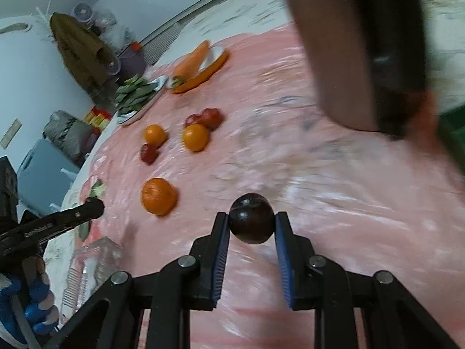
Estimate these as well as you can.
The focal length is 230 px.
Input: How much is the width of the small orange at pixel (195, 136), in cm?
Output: 3.7 centimetres.
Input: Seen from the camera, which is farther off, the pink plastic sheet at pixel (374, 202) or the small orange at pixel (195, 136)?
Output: The small orange.
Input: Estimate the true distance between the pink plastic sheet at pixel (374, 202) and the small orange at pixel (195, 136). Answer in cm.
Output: 23.4 centimetres.
